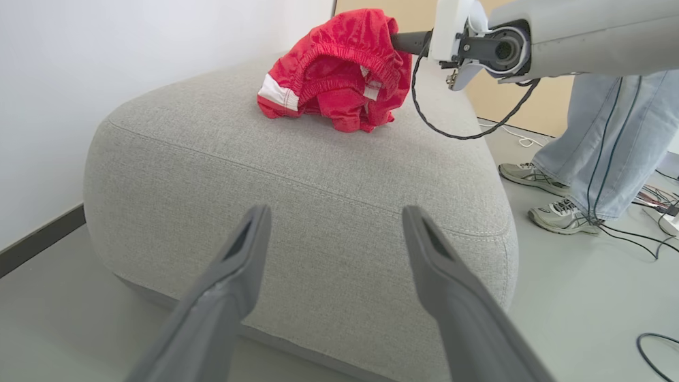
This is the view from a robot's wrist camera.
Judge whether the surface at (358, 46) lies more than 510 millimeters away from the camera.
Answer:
no
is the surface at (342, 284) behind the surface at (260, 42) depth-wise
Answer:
no
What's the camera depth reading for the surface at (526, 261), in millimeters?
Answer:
868
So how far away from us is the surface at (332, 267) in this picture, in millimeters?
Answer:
352
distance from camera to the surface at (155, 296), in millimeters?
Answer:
485
